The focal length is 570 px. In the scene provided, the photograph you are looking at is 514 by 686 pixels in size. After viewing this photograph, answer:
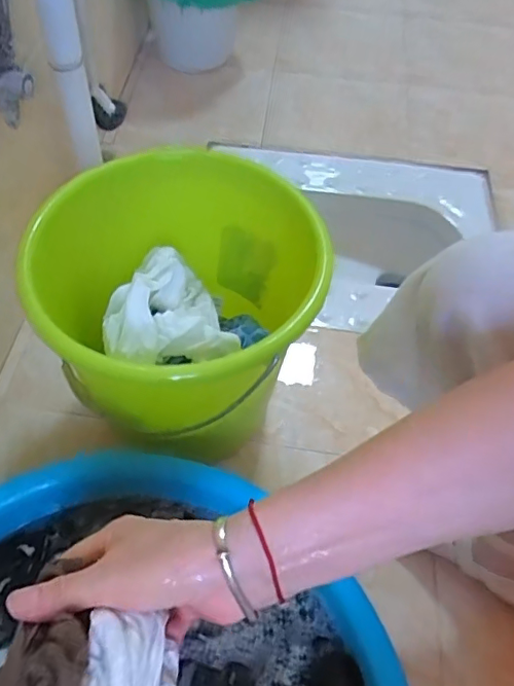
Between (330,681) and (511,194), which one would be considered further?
(511,194)

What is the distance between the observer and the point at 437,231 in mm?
1112

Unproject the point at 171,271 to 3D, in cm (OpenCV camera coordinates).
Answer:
(-10.0, -8.4, 65.8)

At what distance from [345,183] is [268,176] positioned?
0.502 m

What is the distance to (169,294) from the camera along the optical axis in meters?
0.666

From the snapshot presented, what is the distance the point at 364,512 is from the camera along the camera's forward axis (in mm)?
307

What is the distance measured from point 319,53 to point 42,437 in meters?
1.060

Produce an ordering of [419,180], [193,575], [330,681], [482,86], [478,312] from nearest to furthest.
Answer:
[193,575]
[478,312]
[330,681]
[419,180]
[482,86]

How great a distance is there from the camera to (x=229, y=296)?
0.818 meters

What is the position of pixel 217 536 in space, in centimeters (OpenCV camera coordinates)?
(-2.1, 10.1, 30.7)

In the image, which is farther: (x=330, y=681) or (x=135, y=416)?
(x=135, y=416)

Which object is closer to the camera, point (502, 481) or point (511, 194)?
point (502, 481)

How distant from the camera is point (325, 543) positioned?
12.11 inches

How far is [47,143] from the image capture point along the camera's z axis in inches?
33.22

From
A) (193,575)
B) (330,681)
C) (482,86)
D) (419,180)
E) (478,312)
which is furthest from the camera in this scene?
(482,86)

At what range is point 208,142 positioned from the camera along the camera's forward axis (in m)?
1.143

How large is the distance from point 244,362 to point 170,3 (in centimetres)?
88.2

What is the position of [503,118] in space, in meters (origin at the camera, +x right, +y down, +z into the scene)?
(0.505, -0.463, 1.191)

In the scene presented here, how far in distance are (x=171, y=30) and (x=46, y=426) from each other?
2.799ft

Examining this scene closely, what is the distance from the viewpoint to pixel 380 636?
54.5cm

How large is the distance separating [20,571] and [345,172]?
886mm

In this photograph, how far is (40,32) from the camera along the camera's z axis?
715mm

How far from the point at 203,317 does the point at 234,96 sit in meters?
0.718
